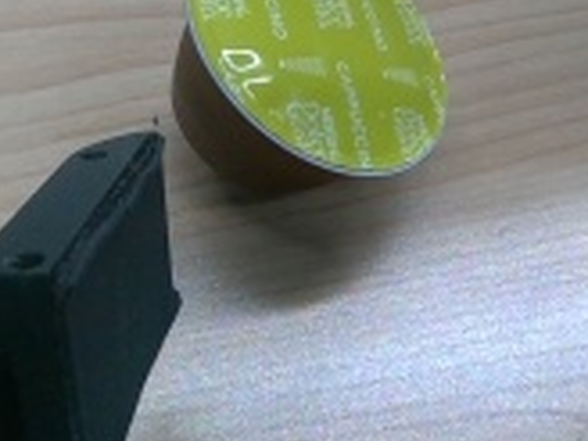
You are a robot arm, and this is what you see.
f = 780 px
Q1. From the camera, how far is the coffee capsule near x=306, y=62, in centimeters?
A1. approx. 12.9cm

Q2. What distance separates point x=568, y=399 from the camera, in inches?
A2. approx. 5.5in

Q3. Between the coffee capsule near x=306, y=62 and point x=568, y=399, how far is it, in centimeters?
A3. approx. 7.7cm

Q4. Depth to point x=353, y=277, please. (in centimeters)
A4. approx. 15.0cm

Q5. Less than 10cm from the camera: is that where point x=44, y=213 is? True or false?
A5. true

